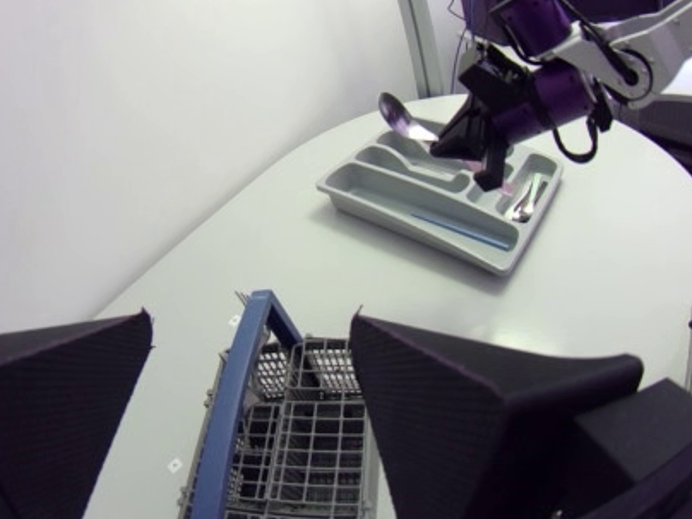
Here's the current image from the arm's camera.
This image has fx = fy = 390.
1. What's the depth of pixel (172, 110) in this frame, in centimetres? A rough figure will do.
65
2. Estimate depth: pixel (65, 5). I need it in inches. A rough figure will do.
16
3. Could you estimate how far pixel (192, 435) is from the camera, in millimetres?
426
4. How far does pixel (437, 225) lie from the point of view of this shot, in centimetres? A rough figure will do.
61
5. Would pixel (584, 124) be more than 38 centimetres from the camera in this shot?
Yes
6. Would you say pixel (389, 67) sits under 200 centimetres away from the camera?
Yes
